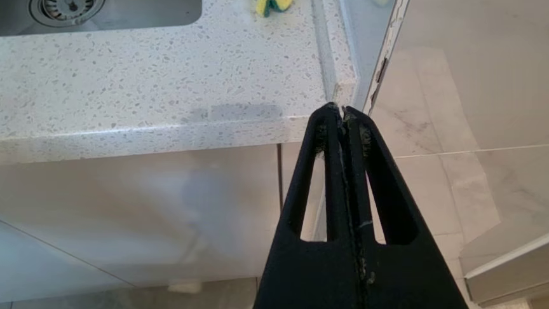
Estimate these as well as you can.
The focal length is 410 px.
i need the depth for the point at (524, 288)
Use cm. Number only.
87.9
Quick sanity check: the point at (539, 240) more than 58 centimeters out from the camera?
yes
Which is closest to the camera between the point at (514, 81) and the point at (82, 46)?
point at (514, 81)
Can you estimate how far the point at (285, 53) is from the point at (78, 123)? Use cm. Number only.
16.2
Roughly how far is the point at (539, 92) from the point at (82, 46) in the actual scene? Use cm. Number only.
34.2
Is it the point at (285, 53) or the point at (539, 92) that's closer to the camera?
point at (539, 92)
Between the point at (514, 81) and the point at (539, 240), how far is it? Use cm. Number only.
64.3
